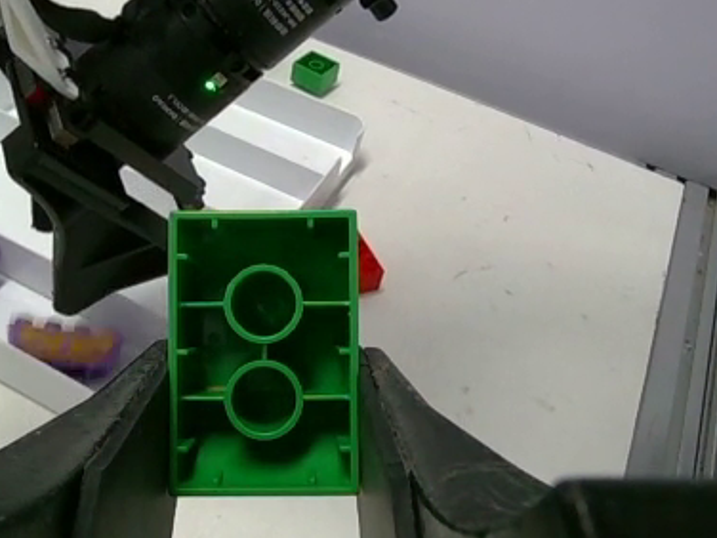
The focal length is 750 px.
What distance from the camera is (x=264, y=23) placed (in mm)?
277

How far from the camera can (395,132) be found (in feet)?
2.187

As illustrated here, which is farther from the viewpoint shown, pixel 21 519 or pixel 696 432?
pixel 696 432

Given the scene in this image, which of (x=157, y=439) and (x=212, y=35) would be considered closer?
(x=157, y=439)

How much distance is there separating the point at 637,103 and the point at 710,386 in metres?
0.315

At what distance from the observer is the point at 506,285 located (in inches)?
21.98

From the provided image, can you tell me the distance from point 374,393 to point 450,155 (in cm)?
56.1

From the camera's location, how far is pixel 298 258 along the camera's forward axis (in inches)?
5.35

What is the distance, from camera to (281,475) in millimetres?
129

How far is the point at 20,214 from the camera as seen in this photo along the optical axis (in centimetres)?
50.2

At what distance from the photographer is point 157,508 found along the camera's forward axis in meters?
0.117

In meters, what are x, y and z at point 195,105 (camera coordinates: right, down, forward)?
(-0.065, -0.065, 0.295)

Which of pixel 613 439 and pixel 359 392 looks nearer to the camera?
pixel 359 392

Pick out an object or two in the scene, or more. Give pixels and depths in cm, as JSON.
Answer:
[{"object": "green lego", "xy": [266, 348], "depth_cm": 13.0}]

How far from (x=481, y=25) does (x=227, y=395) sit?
0.685 m

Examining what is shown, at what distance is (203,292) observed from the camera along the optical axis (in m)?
0.135

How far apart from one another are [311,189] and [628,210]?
0.911ft

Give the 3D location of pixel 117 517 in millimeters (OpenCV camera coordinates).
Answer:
(-30, 31, 91)
